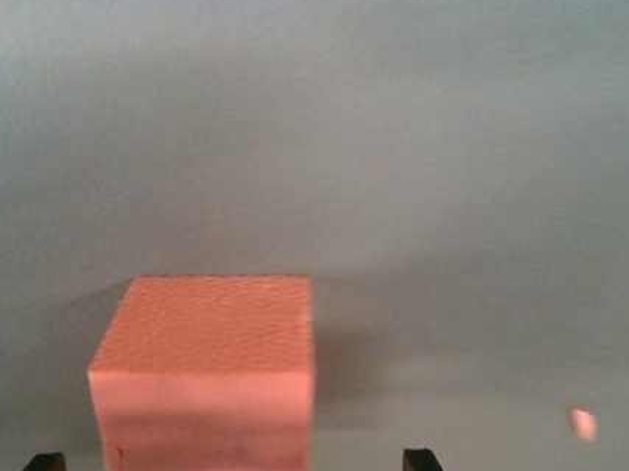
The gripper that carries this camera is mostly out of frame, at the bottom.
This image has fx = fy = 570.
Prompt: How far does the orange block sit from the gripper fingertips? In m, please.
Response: Approx. 0.04 m.

